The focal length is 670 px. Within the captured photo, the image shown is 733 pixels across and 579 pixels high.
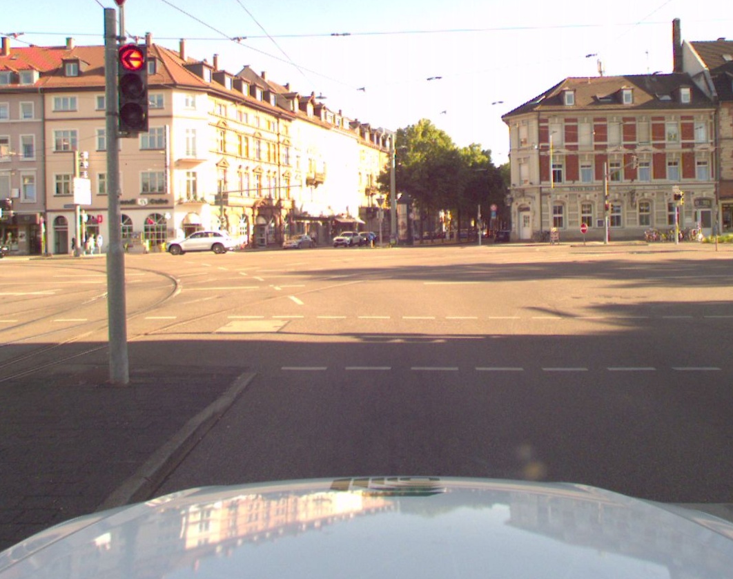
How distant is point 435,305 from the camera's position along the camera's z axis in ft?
40.7

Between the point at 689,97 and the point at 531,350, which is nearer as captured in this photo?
the point at 531,350

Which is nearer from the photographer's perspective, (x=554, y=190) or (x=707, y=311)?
(x=707, y=311)

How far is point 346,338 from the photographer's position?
8.89 metres

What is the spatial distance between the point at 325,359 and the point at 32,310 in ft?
25.6

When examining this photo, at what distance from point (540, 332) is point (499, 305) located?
126 inches

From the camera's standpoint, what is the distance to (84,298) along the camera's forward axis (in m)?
14.7

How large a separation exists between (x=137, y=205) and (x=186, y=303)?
48346mm

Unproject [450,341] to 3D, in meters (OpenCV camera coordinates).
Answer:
(1.08, 0.64, 8.63)

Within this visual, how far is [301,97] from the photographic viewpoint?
77334mm

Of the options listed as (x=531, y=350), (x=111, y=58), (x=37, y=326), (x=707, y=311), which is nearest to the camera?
(x=111, y=58)

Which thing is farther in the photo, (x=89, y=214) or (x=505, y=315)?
(x=89, y=214)

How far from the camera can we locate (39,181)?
58110 millimetres

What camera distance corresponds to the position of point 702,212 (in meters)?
56.6

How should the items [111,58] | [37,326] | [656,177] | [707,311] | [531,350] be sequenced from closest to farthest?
1. [111,58]
2. [531,350]
3. [37,326]
4. [707,311]
5. [656,177]

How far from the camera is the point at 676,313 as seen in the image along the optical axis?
11083 millimetres

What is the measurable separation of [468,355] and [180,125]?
179ft

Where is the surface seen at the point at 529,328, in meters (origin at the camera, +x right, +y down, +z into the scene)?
(2.32, 0.53, 9.58)

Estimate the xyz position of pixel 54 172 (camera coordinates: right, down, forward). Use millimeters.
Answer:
(-27019, -10137, 57984)

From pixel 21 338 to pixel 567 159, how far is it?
175 ft

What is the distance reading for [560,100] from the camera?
56.9m

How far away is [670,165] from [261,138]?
39.3 metres

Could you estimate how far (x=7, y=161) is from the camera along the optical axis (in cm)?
5794
